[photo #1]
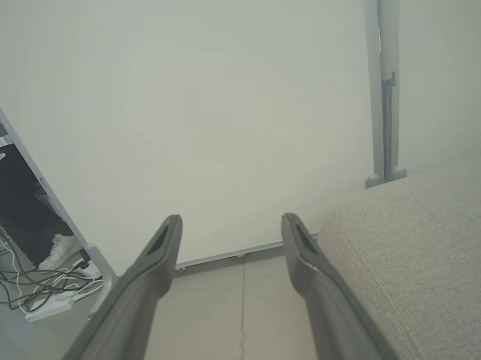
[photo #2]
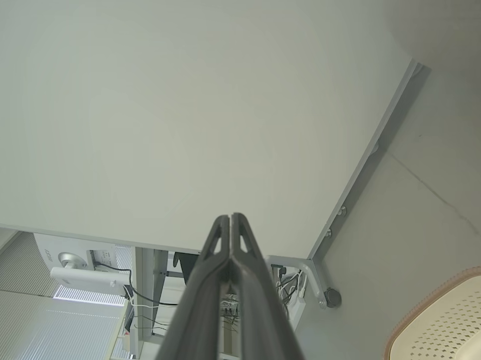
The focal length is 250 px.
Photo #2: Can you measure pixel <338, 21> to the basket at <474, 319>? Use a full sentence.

The vector from pixel <338, 21> to the basket at <474, 319> has a length of 663 mm.

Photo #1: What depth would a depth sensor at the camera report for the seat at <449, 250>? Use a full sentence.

From the look of it, the seat at <449, 250> is 284 mm from the camera.

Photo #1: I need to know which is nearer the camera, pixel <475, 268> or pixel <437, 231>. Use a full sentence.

Of pixel <475, 268> and pixel <437, 231>, the shallower in depth is pixel <475, 268>.

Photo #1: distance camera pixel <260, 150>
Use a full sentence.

From where the picture was taken, pixel <260, 150> is about 725 mm away.

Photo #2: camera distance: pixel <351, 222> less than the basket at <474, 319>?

No

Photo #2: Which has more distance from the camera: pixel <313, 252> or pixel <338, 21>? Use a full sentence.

Comparing pixel <313, 252> and pixel <338, 21>, the more distant object is pixel <313, 252>.

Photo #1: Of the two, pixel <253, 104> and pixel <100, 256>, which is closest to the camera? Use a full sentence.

For pixel <253, 104> versus pixel <100, 256>, closer to the camera is pixel <253, 104>.

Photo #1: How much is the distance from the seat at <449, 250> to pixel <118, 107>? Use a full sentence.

A straight line from the seat at <449, 250> to pixel <118, 107> would be 744 mm long.

